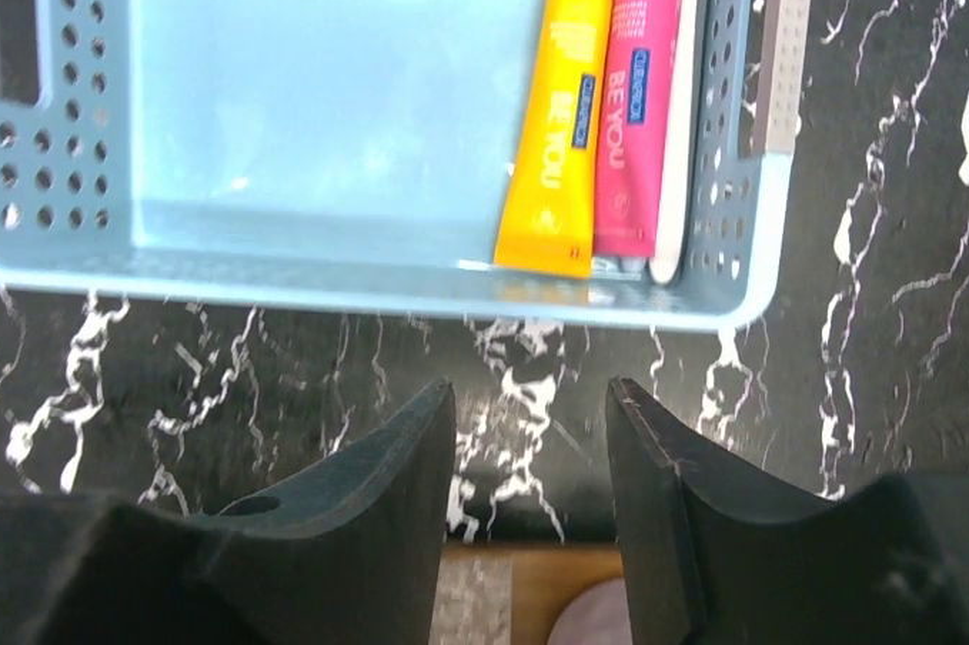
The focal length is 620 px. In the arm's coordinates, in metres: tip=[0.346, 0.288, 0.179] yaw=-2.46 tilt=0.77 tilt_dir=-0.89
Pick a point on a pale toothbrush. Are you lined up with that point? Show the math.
Pale toothbrush: pixel (677, 131)
Going straight down, the gripper lands at: (532, 313)
Gap right in the picture ≈ 0.064 m
Gap up in the picture ≈ 0.084 m
Picture right, in the arm's axes = (cos(yaw), sin(yaw)) = (cos(-2.46), sin(-2.46)) = (-0.777, -0.630)
Picture up, in the arm's axes = (-sin(yaw), cos(yaw)) = (0.630, -0.777)
Move = gap right × picture right + gap up × picture up = 0.064 × (-0.777, -0.630) + 0.084 × (0.630, -0.777) = (0.003, -0.106) m
Goal = tip + move = (0.346, 0.288) + (0.003, -0.106) = (0.349, 0.182) m
Length of the move = √(0.003² + (-0.106)²) = 0.106 m
Lined up (within 0.02 m)? 0.106 ≥ 0.02, so no
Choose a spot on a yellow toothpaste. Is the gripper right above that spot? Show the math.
Yellow toothpaste: pixel (558, 131)
Going straight down, the gripper lands at: (532, 313)
Gap right in the picture ≈ 0.011 m
Gap up in the picture ≈ 0.084 m
Picture right, in the arm's axes = (cos(yaw), sin(yaw)) = (cos(-2.46), sin(-2.46)) = (-0.777, -0.630)
Picture up, in the arm's axes = (-sin(yaw), cos(yaw)) = (0.630, -0.777)
Move = gap right × picture right + gap up × picture up = 0.011 × (-0.777, -0.630) + 0.084 × (0.630, -0.777) = (0.044, -0.072) m
Goal = tip + move = (0.346, 0.288) + (0.044, -0.072) = (0.390, 0.216) m
Length of the move = √(0.044² + (-0.072)²) = 0.084 m
Lined up (within 0.02 m)? 0.084 ≥ 0.02, so no
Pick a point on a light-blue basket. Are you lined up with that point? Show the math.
Light-blue basket: pixel (291, 246)
Going straight down, the gripper lands at: (532, 313)
Gap right in the picture ≈ -0.117 m
Gap up in the picture ≈ 0.033 m
Picture right, in the arm's axes = (cos(yaw), sin(yaw)) = (cos(-2.46), sin(-2.46)) = (-0.777, -0.630)
Picture up, in the arm's axes = (-sin(yaw), cos(yaw)) = (0.630, -0.777)
Move = gap right × picture right + gap up × picture up = -0.117 × (-0.777, -0.630) + 0.033 × (0.630, -0.777) = (0.112, 0.048) m
Goal = tip + move = (0.346, 0.288) + (0.112, 0.048) = (0.458, 0.336) m
Length of the move = √(0.112² + 0.048²) = 0.122 m
Lined up (within 0.02 m)? 0.122 ≥ 0.02, so no
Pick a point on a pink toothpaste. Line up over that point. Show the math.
Pink toothpaste: pixel (634, 117)
Going straight down, the gripper lands at: (532, 313)
Gap right in the picture ≈ 0.043 m
Gap up in the picture ≈ 0.088 m
Picture right, in the arm's axes = (cos(yaw), sin(yaw)) = (cos(-2.46), sin(-2.46)) = (-0.777, -0.630)
Picture up, in the arm's axes = (-sin(yaw), cos(yaw)) = (0.630, -0.777)
Move = gap right × picture right + gap up × picture up = 0.043 × (-0.777, -0.630) + 0.088 × (0.630, -0.777) = (0.022, -0.095) m
Goal = tip + move = (0.346, 0.288) + (0.022, -0.095) = (0.368, 0.193) m
Length of the move = √(0.022² + (-0.095)²) = 0.098 m
Already lined up (within 0.02 m)? 0.098 ≥ 0.02, so no
